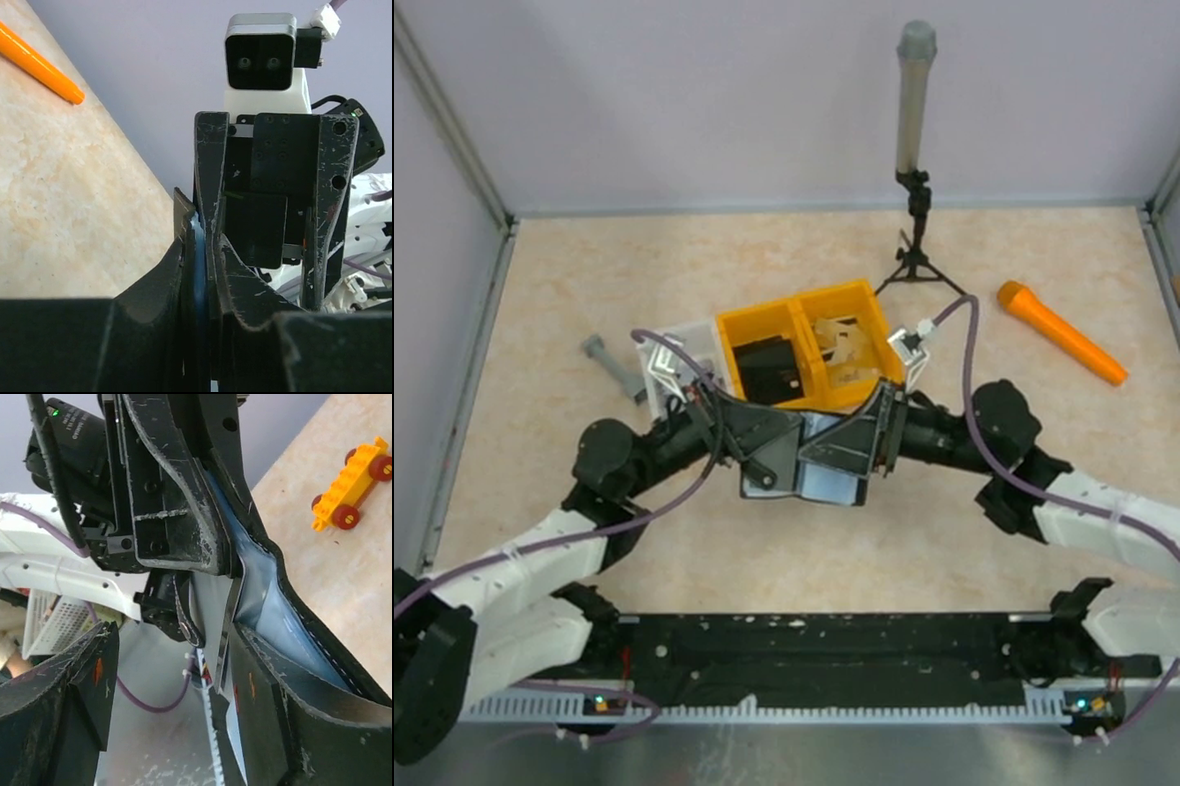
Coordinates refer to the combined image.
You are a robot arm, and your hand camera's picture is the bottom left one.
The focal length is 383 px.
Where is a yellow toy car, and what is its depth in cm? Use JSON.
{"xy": [349, 486], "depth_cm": 42.4}
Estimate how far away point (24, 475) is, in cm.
68.4
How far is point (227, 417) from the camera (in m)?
0.179
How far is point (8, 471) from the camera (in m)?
0.680
